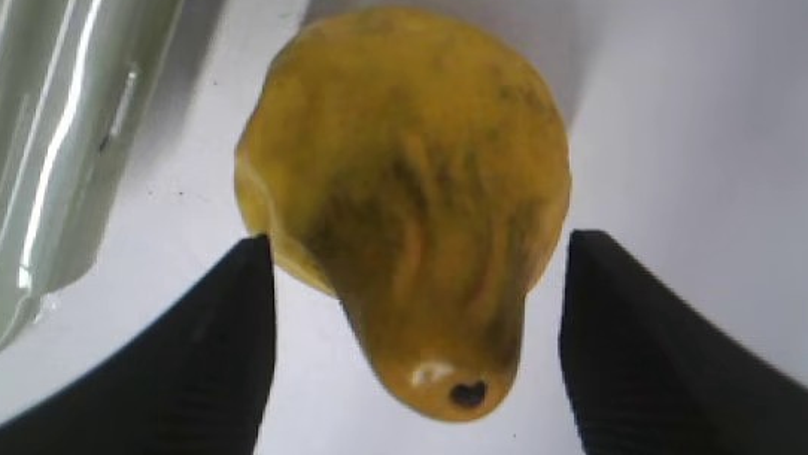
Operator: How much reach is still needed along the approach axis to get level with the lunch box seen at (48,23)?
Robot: 1.0in
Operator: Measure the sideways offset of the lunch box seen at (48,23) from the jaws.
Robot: left: 2.5in
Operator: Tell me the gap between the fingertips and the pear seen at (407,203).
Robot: 0.5in
